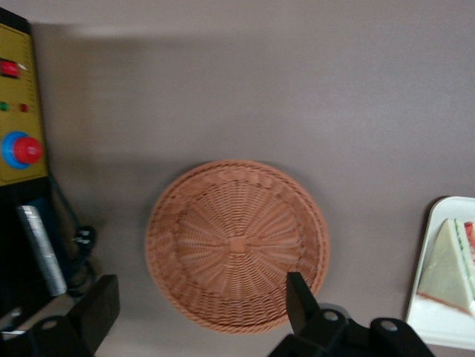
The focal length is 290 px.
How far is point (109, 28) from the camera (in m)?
0.465
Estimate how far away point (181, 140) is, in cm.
48.7
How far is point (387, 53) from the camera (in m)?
0.432
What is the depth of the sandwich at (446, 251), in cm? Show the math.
Real span ≈ 13.9 cm
Edge pixels: (446, 219), (446, 304)
Span in pixels = 304 - 219 = 85 px
Depth = focal length * real span / span in pixels = 290 * 13.9 / 85 = 47.4 cm
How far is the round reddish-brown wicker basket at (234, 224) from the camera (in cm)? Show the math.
Real span ≈ 28.4 cm
Edge pixels: (172, 303), (300, 186)
Span in pixels = sqrt((300 - 172)^2 + (303 - 186)^2) = 173 px
Depth = focal length * real span / span in pixels = 290 * 28.4 / 173 = 47.6 cm
